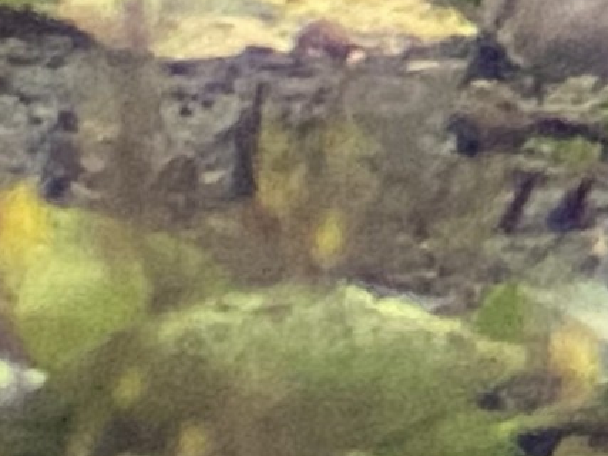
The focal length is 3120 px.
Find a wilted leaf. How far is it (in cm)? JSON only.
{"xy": [268, 6], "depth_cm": 208.6}
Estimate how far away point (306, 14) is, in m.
2.10
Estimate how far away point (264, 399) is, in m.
1.83
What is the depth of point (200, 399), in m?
1.82
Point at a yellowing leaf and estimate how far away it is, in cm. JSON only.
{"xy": [63, 275], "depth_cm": 188.3}
